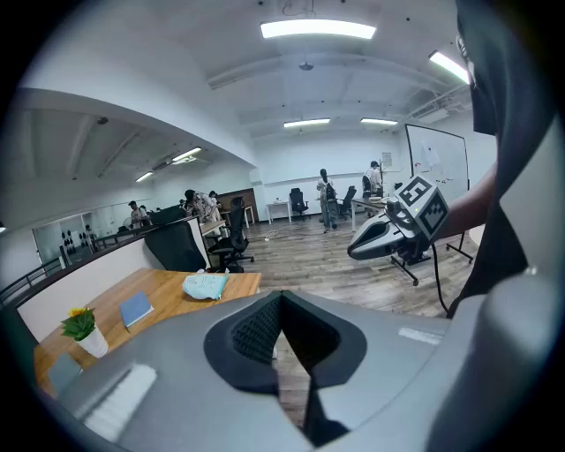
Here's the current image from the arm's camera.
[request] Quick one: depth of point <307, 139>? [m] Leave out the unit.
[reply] 4.11
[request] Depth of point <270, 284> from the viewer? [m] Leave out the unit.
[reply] 1.65
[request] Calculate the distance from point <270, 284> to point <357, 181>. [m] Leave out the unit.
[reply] 4.42
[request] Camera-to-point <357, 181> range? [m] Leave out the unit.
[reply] 4.20
